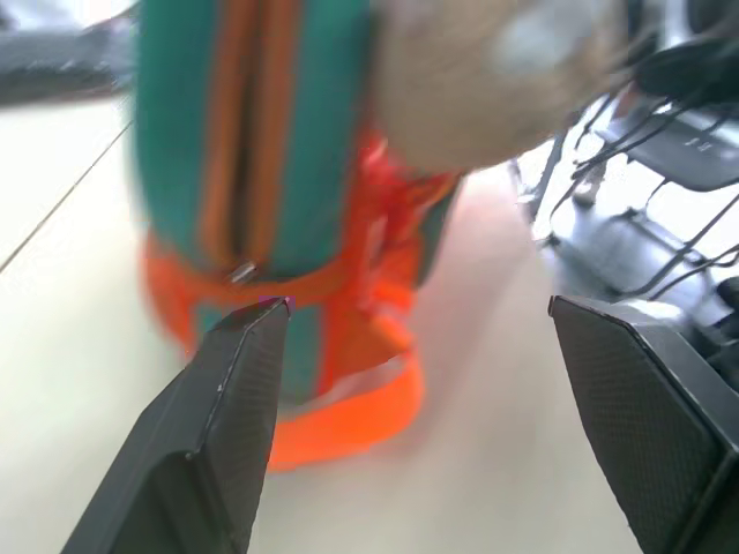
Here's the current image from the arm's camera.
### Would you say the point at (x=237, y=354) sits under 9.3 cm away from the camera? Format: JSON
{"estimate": true}

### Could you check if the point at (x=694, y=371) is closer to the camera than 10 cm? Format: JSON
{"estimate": true}

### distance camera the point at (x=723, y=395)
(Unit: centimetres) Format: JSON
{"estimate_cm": 6.3}

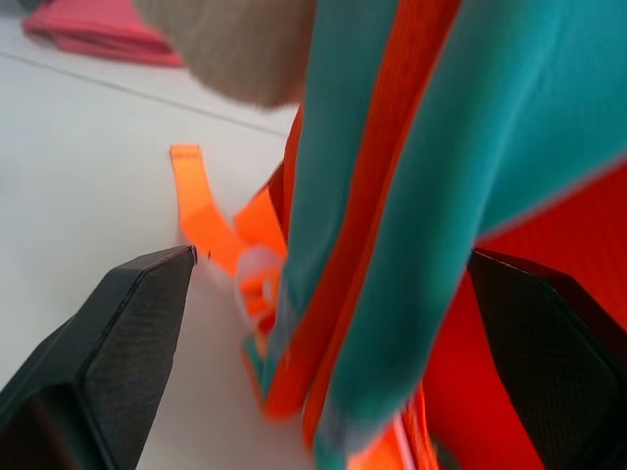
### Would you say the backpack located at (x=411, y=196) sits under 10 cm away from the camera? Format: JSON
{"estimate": true}

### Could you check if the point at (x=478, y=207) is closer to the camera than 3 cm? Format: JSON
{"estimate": false}

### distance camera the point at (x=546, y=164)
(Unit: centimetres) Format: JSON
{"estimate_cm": 7.4}

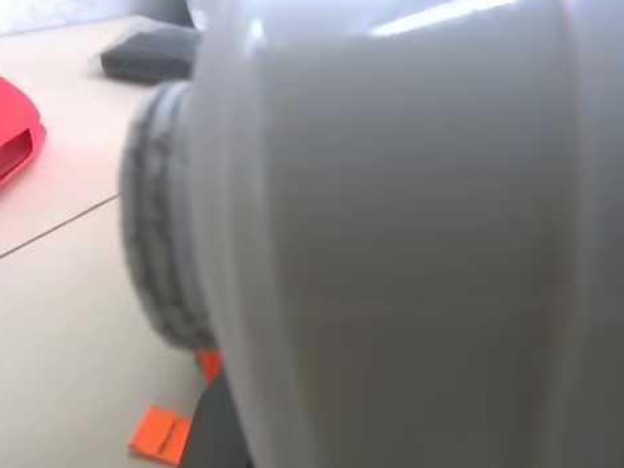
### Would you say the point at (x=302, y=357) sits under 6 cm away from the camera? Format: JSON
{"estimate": true}

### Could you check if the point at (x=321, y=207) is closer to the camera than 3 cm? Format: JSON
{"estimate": false}

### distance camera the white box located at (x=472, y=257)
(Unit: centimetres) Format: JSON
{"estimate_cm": 4.2}

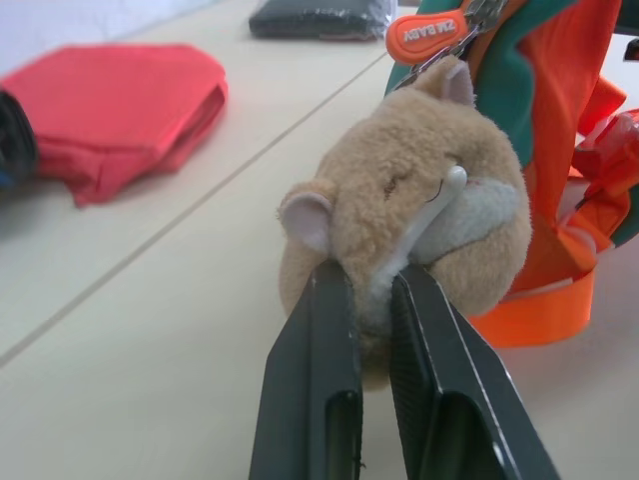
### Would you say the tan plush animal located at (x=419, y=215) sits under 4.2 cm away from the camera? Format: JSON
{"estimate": false}

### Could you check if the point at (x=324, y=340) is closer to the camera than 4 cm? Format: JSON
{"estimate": false}

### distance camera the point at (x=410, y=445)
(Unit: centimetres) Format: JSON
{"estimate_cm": 6.9}

